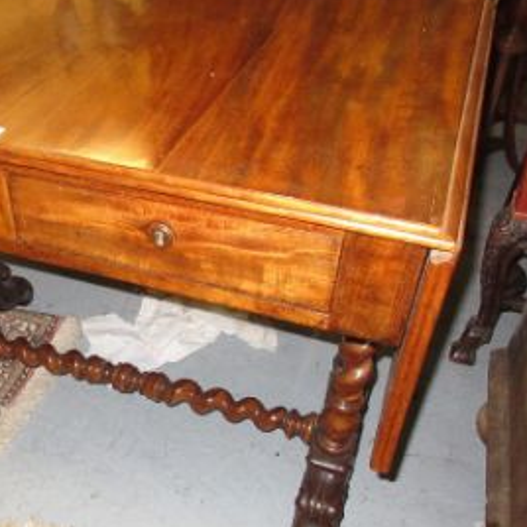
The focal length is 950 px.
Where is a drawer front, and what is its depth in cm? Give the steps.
Location: (177, 242)
Endpoints: (12, 211), (335, 278)
Apparent size = √((335 − 12)² + (278 − 211)²) = 330 px
Physical size ≈ 43.8 cm
Depth = focal length × physical size ÷ apparent size = 950 × 43.8 ÷ 330 = 126.1 cm
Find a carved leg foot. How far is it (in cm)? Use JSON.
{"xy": [327, 478], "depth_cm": 164.1}
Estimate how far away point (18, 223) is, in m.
1.343
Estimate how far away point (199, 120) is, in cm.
128.4
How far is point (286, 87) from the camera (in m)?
1.348
